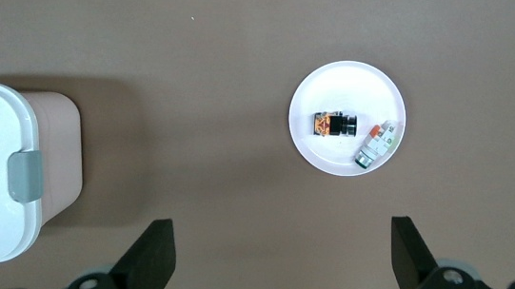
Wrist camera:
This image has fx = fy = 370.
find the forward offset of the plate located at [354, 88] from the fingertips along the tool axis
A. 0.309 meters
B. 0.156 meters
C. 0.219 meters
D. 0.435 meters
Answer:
D.
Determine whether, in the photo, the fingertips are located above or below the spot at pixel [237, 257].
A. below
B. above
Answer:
B.
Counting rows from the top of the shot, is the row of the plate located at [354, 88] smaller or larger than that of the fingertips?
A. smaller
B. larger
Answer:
A.
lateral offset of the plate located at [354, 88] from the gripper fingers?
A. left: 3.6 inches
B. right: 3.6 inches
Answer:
B.
